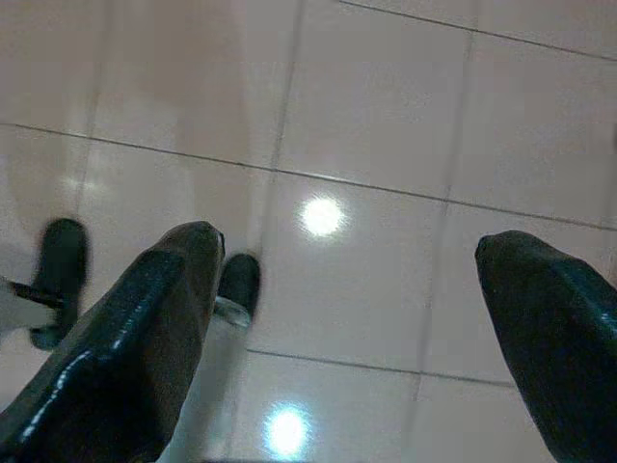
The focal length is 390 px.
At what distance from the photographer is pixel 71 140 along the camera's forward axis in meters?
0.594

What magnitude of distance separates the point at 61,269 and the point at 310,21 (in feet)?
1.805

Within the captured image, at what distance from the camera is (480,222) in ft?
2.206

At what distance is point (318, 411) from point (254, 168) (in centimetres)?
40.9

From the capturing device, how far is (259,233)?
62.8 centimetres

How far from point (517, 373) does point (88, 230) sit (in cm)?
64.2

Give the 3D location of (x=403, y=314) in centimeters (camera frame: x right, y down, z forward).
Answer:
(15.9, 14.7, 65.4)

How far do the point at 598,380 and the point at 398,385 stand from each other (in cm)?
64.4

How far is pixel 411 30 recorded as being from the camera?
2.156 ft

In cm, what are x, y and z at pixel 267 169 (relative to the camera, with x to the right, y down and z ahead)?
(-6.6, -9.3, 62.9)

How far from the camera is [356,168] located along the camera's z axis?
25.42 inches

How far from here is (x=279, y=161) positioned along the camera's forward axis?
2.071 feet

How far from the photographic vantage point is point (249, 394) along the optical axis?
0.622 m

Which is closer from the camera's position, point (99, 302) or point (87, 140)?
point (99, 302)

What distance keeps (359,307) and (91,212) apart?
448mm

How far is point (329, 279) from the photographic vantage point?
0.640 m

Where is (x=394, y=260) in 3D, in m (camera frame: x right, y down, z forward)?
(0.144, 0.056, 0.653)

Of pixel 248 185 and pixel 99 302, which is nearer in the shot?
pixel 99 302

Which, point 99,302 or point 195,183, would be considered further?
point 195,183

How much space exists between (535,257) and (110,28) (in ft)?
2.300

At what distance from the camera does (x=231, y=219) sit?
622 mm
